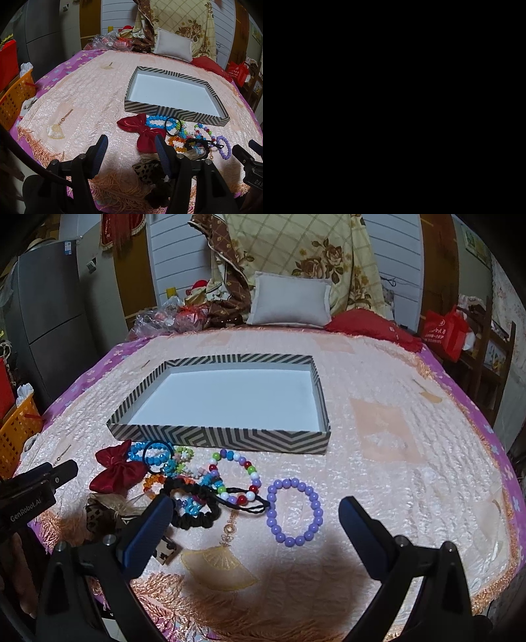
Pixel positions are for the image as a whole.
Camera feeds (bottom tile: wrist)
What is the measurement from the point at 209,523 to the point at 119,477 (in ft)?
0.44

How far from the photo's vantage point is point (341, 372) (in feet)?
1.30

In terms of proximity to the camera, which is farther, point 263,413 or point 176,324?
point 176,324

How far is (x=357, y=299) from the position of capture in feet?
2.54

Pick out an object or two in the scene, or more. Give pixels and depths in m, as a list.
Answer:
- bed (378, 418): 0.280 m
- pillow (290, 301): 0.811 m

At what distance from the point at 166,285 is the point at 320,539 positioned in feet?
4.99

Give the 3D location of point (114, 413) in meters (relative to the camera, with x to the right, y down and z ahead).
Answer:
(-0.236, -0.042, 0.279)

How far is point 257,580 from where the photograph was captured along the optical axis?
0.469 ft

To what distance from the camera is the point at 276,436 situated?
0.736 feet

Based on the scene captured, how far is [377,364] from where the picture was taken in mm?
429

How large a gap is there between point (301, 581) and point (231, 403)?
27.2 cm

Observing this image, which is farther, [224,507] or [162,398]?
[162,398]

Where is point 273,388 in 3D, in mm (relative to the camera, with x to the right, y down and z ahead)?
(35, -90, 348)

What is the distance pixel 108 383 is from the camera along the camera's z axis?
47.4 centimetres

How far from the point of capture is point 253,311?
0.87m

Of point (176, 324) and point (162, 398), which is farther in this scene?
point (176, 324)

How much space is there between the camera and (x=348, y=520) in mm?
92

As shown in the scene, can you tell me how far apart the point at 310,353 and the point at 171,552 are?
1.680 feet
